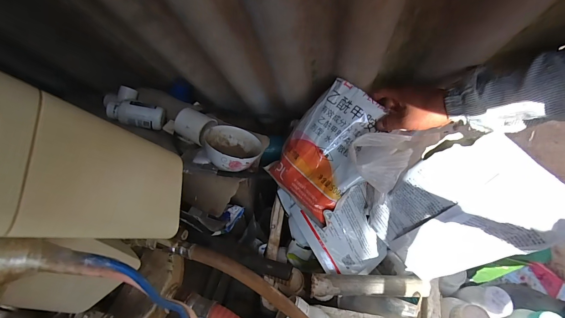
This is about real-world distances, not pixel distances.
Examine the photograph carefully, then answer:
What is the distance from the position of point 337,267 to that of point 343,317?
0.078m

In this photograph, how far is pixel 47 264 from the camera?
0.088 m

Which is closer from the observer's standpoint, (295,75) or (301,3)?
(301,3)

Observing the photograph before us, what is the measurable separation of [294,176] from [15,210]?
46.4cm

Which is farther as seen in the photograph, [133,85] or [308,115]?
[133,85]

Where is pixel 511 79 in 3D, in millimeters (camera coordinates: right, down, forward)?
(274, -94, 348)

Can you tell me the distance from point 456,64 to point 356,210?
0.944 ft

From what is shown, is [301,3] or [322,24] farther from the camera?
[322,24]

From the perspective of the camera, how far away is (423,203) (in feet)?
1.289

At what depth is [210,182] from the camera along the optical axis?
624 millimetres

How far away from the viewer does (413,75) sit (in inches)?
19.19

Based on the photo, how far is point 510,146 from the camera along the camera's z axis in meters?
0.304

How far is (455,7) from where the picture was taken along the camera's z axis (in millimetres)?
318

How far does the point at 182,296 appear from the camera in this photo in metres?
0.291

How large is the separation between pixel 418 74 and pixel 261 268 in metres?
0.407

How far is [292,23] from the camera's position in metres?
0.411

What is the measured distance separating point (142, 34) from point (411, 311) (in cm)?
66.3

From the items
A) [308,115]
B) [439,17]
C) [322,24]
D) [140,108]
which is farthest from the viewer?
[140,108]

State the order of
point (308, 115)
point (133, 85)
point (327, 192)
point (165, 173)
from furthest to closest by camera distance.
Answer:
point (133, 85) > point (308, 115) > point (327, 192) > point (165, 173)

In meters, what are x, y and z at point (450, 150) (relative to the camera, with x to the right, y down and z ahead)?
(0.198, -0.010, 0.344)

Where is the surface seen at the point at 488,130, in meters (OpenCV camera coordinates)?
(0.271, -0.037, 0.384)

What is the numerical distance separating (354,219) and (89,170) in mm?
493

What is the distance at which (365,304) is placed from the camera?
0.491 metres
